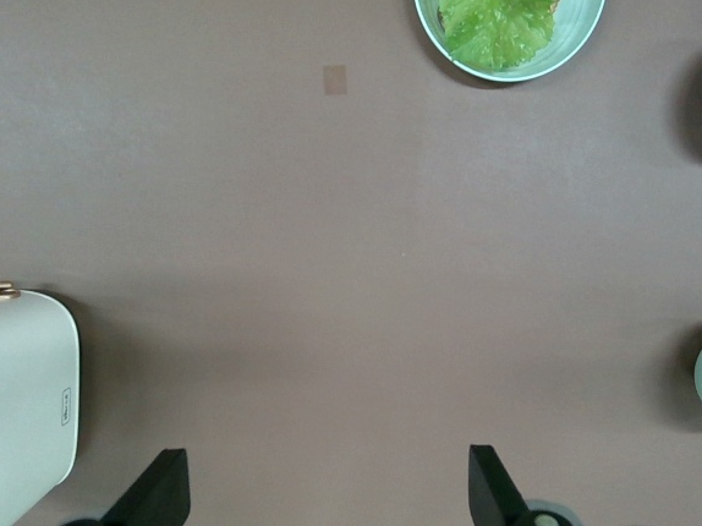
(1) How far from the spot at (302, 234) is the spot at (344, 248), in centimeters? Leave out the unit.
Solution: 4.9
(2) please estimate depth for the spot at (302, 234)
Give it in centimeters. Leave out the unit.
Solution: 53.0
(3) What's the as-the-crow-flies distance from the spot at (437, 325) to the spot at (679, 445), in centimeters? Leave out the unit.
Solution: 34.2
(4) 90 cm — is the spot at (344, 248) closer than that to the camera?
Solution: yep
(5) How much more remote from the camera is the spot at (64, 488) than the spot at (10, 308), in centimeters? Leave out the unit.
Solution: 9.9
(6) Straight-line distance, the spot at (460, 359) to the spot at (10, 308), in centimeters? Leave out the unit.
Solution: 47.3
(7) What depth does the camera see the spot at (679, 445) at, in centimeters? Leave out the unit.
Solution: 56.5
